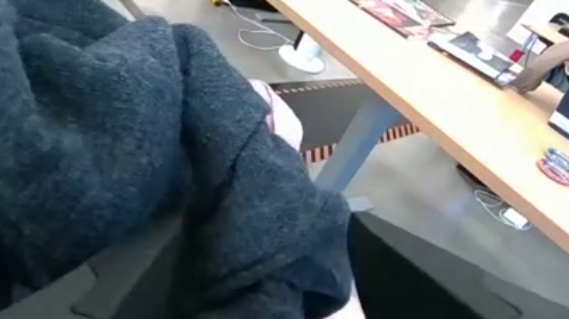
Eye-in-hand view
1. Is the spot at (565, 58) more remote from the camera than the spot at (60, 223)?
Yes.
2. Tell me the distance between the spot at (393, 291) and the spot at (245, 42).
Approx. 2812 millimeters.
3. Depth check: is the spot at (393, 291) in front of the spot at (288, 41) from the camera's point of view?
Yes.
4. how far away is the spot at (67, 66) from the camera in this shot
Approx. 93 millimeters.
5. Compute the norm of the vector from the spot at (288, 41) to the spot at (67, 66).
Approx. 3044 millimeters.
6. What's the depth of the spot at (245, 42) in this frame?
Approx. 2787 millimeters.
